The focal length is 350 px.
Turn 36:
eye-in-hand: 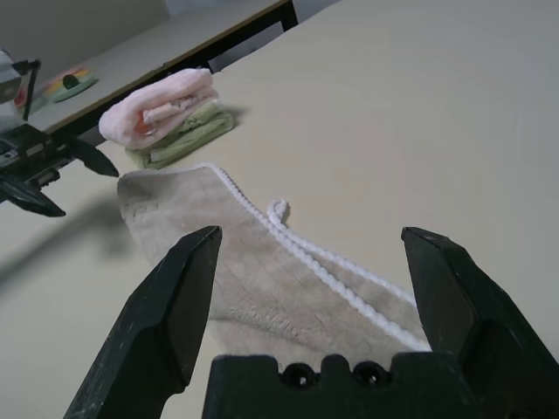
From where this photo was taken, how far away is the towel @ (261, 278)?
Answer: About 29.3 cm.
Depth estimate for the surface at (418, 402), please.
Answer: About 5.4 cm.
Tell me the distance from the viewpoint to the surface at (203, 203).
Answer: About 40.6 cm.
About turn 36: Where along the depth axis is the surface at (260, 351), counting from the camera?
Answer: About 24.3 cm.
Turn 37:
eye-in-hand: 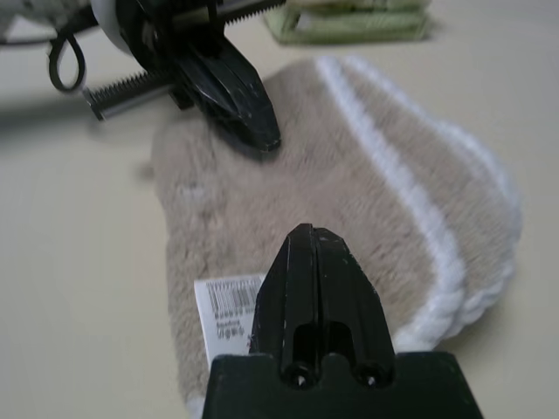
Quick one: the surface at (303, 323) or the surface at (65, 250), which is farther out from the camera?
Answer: The surface at (65, 250).
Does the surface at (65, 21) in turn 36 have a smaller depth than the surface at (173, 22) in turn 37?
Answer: Nope.
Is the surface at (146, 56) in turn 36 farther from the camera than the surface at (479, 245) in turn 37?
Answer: Yep.
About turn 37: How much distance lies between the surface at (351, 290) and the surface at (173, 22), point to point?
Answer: About 18.9 cm.
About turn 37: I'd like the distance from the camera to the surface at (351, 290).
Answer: About 9.0 cm.
